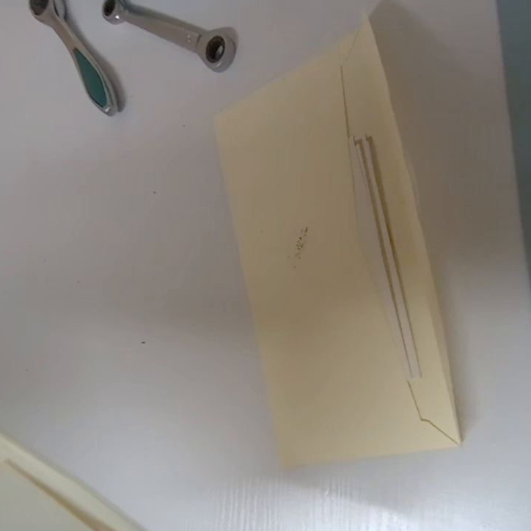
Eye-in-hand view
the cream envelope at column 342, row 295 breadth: 11 centimetres
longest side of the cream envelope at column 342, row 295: 22 centimetres
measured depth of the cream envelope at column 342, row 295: 28 centimetres
